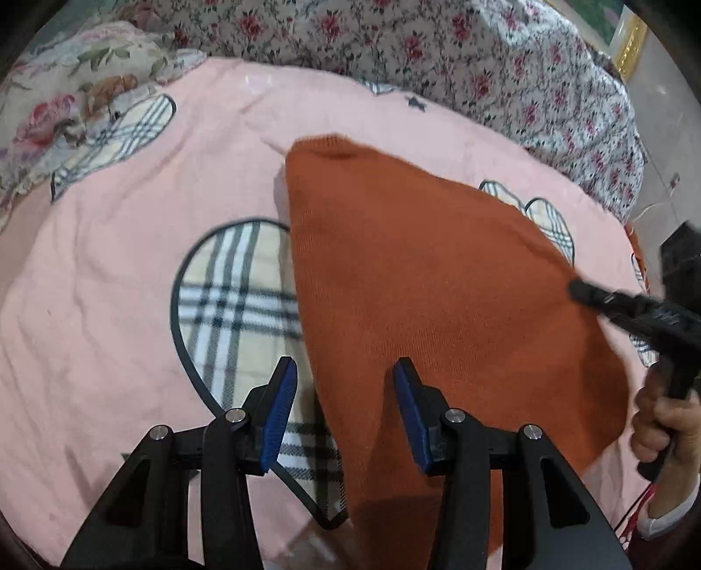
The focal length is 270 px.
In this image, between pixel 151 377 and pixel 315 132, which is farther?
pixel 315 132

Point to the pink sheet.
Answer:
[110,263]

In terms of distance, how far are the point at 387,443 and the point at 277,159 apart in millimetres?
244

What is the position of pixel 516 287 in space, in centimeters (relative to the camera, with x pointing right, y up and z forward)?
(12.1, 0.5, 16.4)

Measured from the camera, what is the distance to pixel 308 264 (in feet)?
0.500

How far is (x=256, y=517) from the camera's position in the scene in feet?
0.307

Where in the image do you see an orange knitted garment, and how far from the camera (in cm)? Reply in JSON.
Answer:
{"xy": [416, 272], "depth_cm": 15.5}

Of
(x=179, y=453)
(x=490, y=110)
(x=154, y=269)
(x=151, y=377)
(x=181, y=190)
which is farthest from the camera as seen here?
(x=490, y=110)

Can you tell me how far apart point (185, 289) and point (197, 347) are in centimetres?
4.0

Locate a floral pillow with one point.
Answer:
(53, 110)

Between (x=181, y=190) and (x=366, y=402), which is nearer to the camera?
(x=366, y=402)

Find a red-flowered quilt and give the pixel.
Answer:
(482, 66)

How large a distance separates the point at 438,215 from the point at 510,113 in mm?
442

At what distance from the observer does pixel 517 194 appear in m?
0.338

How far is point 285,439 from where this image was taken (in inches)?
4.77

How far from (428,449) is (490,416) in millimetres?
81

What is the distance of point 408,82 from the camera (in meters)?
0.355

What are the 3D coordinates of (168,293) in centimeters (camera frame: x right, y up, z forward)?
(-11.0, 0.0, 14.1)

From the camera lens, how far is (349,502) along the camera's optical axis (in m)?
0.096

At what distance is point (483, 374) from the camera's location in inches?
5.29

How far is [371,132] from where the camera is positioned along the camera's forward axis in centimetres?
28.5
